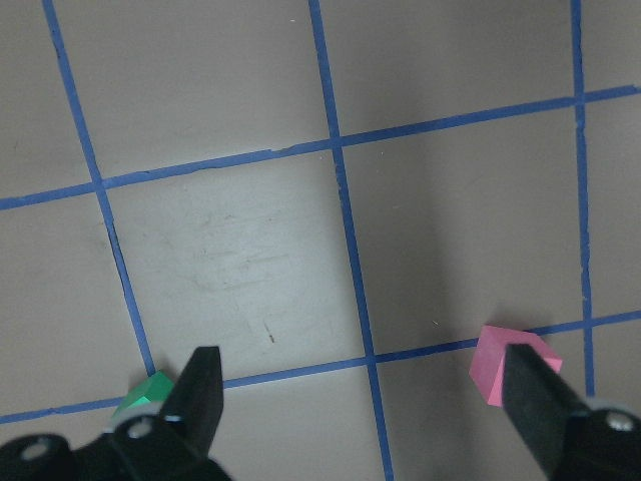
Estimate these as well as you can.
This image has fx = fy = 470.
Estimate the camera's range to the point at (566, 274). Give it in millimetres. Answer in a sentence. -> The point at (566, 274) sits 493 mm from the camera.
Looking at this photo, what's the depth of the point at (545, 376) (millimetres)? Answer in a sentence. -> Seen from the camera, the point at (545, 376) lies at a depth of 120 mm.
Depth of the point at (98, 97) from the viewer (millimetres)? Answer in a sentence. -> The point at (98, 97) is at a depth of 446 mm.
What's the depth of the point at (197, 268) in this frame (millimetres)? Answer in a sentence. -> The range from the camera to the point at (197, 268) is 487 mm.
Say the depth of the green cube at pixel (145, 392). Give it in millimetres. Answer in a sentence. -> From the lens, the green cube at pixel (145, 392) is about 476 mm away.
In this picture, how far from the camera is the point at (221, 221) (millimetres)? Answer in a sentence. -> The point at (221, 221) appears at a camera distance of 476 mm.
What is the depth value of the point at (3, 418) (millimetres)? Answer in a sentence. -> The point at (3, 418) sits 526 mm from the camera.
